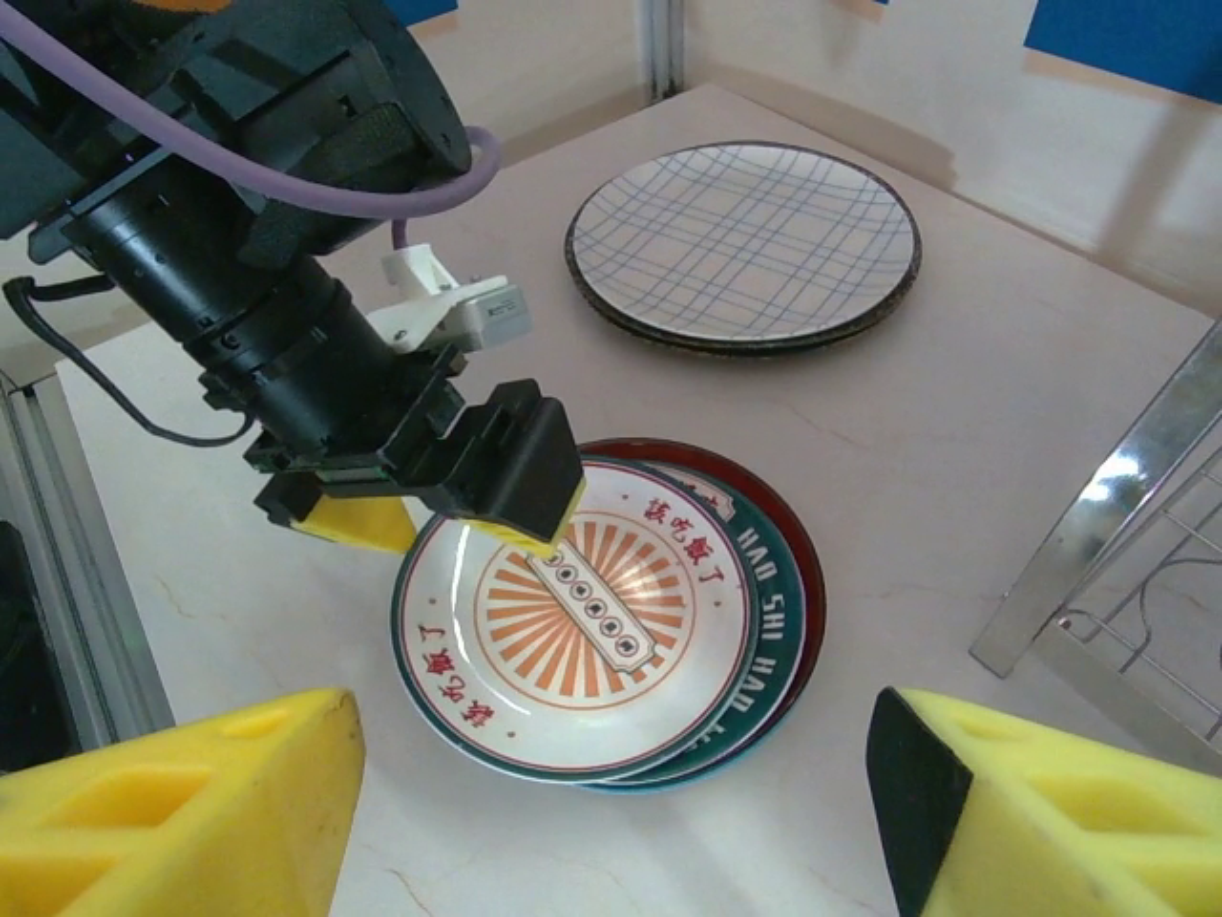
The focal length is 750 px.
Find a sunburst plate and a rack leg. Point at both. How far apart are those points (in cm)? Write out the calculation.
Sunburst plate: at (573, 640), depth ≈ 37.2 cm
Rack leg: at (1127, 516), depth ≈ 27.9 cm
Difference in the image plane ≈ 22.3 cm
Depth difference = 37.2 - 27.9 = 9.3 cm
Straight-line distance = sqrt(difference in the image plane^2 + depth difference^2) = sqrt(22.3^2 + 9.3^2) = 24.2 cm
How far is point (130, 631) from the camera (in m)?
0.436
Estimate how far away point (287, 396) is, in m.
0.265
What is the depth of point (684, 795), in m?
0.355
